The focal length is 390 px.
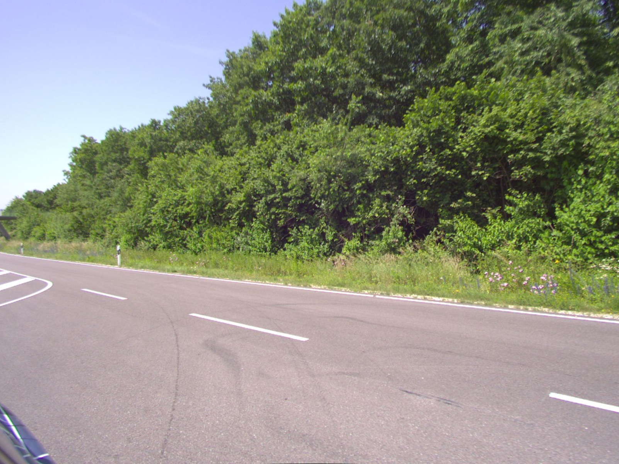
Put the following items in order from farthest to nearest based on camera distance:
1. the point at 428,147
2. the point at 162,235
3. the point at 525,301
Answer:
the point at 162,235
the point at 428,147
the point at 525,301

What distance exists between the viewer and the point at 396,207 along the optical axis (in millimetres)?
14941

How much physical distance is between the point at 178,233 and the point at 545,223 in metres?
20.5

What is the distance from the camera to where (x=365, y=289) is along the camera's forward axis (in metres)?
10.9

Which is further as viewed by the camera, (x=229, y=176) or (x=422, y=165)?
(x=229, y=176)

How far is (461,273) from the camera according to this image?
1096 cm

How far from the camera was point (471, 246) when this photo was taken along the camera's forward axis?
12156 millimetres

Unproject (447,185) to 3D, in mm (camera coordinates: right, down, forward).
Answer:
(4814, -1587, 13354)

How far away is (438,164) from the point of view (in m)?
13.1

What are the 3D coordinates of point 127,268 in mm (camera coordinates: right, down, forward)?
(-9259, 1831, 19862)

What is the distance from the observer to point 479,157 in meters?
12.3

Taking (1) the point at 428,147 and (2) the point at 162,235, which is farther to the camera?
(2) the point at 162,235

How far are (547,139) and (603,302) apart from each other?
5920 mm

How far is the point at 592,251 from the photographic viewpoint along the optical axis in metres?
10.2

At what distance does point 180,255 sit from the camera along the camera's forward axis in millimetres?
21343

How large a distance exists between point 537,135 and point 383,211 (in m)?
5.63

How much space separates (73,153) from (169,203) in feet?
175

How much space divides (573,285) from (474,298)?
7.51 ft

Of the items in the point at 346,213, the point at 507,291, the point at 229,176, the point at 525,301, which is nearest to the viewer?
the point at 525,301

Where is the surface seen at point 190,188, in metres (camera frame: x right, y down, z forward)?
(-7.32, -2.63, 23.82)

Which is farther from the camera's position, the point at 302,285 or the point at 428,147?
the point at 428,147

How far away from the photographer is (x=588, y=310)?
734 cm

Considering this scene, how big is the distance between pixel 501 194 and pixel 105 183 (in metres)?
48.8
